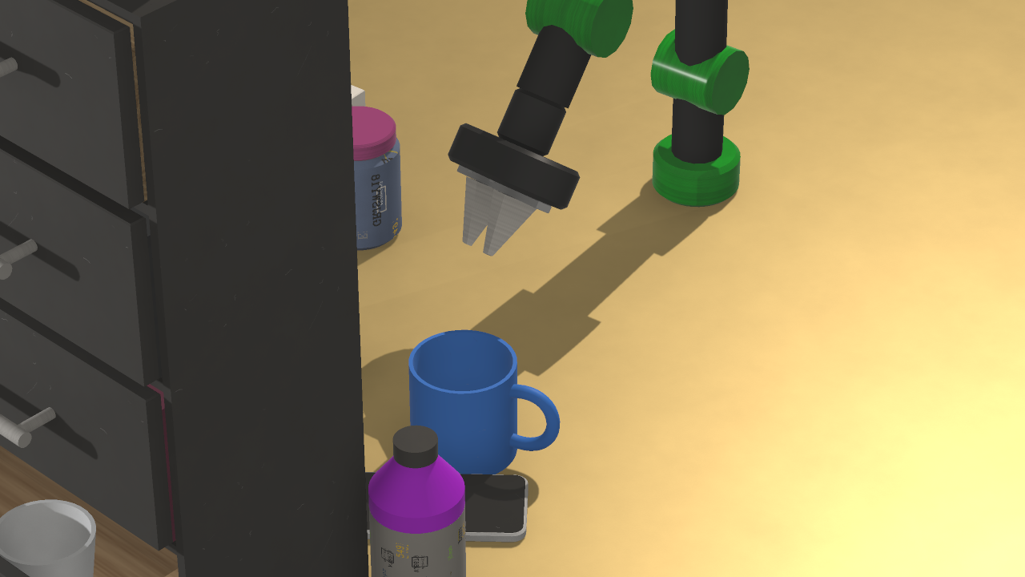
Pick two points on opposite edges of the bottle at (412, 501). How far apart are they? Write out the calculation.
True size ~ 6.4 cm
Endpoints: (369, 501), (464, 501)
Apparent size = 464 - 369 = 95 px
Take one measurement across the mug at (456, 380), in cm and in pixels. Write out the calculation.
True size ~ 10.7 cm
Endpoints: (425, 339), (514, 457)
Apparent size = sqrt((514 - 425)**2 + (457 - 339)**2) = 148 px
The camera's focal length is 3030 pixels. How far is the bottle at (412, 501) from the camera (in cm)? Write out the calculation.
Distance = focal length * true size / apparent size = 3030 * 6.4 / 95 = 204.1 cm
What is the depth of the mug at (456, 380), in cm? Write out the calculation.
Distance = focal length * true size / apparent size = 3030 * 10.7 / 148 = 219.1 cm
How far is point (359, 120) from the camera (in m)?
2.409
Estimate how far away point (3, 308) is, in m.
1.925
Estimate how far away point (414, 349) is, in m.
2.191
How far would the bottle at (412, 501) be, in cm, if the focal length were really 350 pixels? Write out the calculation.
Distance = focal length * true size / apparent size = 350 * 6.4 / 95 = 23.6 cm
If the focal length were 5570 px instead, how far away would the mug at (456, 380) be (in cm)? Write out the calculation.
Distance = focal length * true size / apparent size = 5570 * 10.7 / 148 = 402.7 cm
